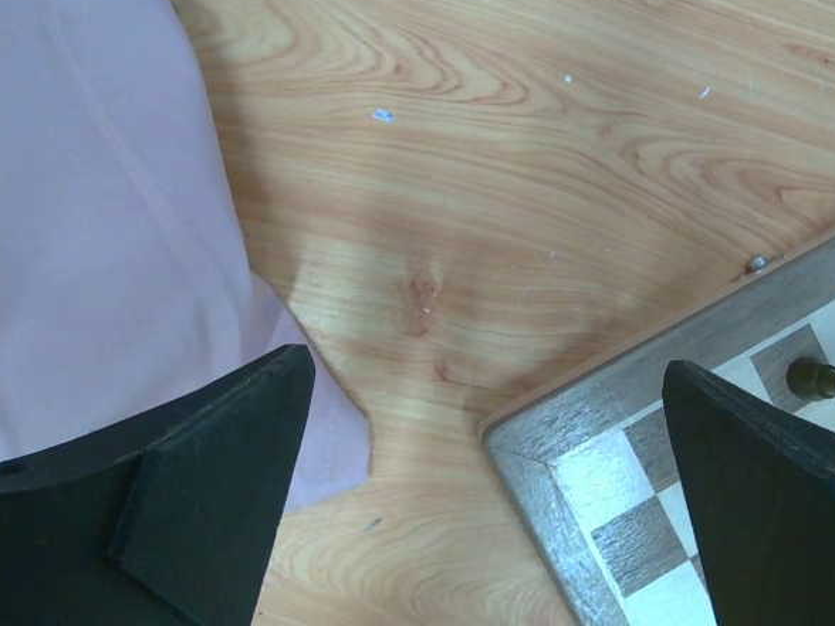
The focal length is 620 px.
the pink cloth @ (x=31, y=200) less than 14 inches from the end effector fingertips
yes
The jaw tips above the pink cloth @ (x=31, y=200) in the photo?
no
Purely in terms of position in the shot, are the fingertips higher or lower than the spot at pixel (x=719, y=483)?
higher
